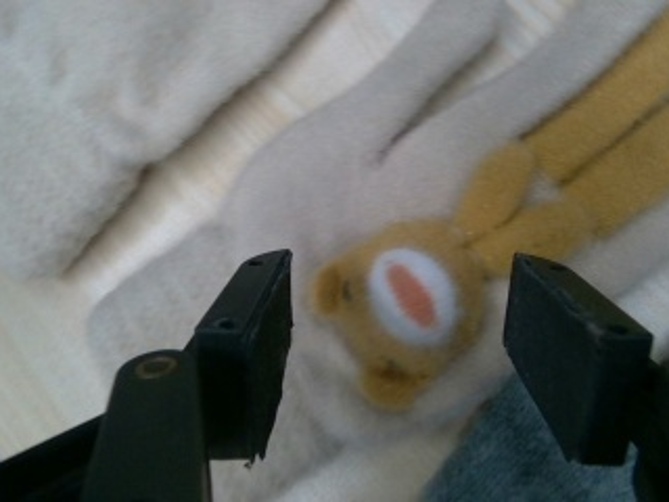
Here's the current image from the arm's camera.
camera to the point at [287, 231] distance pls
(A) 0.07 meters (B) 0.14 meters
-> B
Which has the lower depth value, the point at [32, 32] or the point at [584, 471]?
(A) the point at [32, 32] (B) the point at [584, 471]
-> B
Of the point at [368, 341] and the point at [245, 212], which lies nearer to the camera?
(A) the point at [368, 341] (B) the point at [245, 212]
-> A
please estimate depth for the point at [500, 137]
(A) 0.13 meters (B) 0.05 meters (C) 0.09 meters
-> A
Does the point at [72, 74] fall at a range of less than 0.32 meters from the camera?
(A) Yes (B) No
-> A
